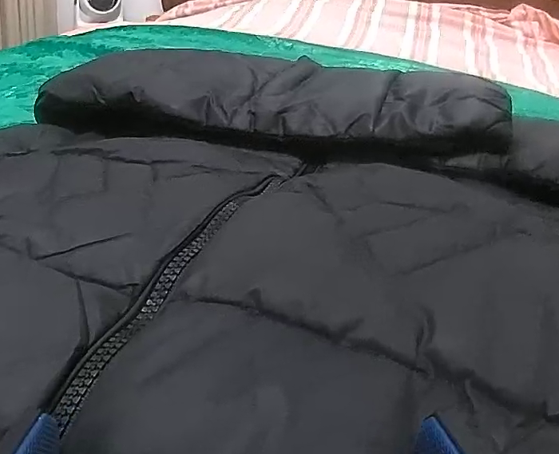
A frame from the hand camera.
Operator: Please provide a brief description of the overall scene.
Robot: A black padded jacket with a zip is laid out on a green fabric surface and fills most of the view. Behind it lies pink and white striped fabric, and a small part of a white object is visible near the upper left. Two blue tips protrude at the bottom edge of the image.
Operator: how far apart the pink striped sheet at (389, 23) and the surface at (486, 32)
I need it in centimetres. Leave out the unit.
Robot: 34.2
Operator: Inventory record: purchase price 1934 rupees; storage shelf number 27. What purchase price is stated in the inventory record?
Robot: 1934 rupees
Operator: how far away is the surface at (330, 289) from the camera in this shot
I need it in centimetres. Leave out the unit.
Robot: 17.0
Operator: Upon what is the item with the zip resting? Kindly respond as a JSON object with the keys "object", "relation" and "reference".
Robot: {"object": "black padded jacket", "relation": "on", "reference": "green fabric"}
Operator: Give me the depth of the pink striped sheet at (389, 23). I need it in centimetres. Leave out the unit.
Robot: 143.4
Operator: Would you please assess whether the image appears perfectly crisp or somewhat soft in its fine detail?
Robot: The image appears somewhat soft, with fine detail smoothed over in places.
